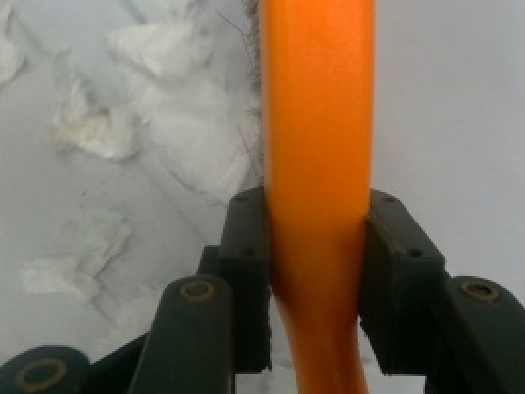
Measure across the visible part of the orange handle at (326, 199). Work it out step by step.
Actual size ≈ 2.1 cm
Edges: (269, 200), (367, 199)
Apparent size = √((367 − 269)² + (200 − 199)²) = 98 px
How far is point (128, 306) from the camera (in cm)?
18.1
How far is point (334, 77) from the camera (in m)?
0.086
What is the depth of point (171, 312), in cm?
6.7
